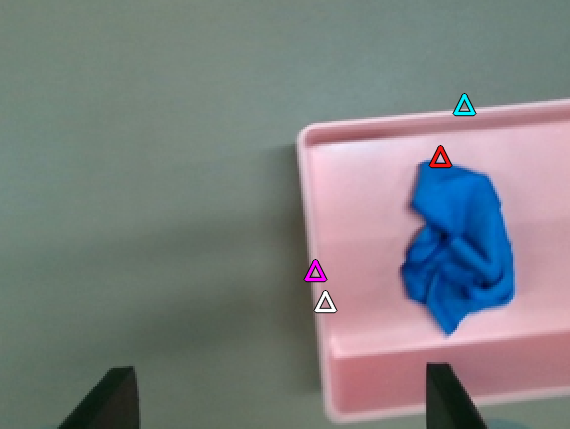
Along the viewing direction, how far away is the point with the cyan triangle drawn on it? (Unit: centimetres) About 45.4 centimetres.
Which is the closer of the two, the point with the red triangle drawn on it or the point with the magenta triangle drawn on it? The point with the magenta triangle drawn on it.
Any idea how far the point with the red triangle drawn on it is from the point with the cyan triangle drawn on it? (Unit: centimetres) About 5.4 centimetres.
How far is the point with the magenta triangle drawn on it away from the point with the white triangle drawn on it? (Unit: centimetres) About 9.8 centimetres.
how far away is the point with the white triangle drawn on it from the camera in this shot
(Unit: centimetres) About 48.7 centimetres.
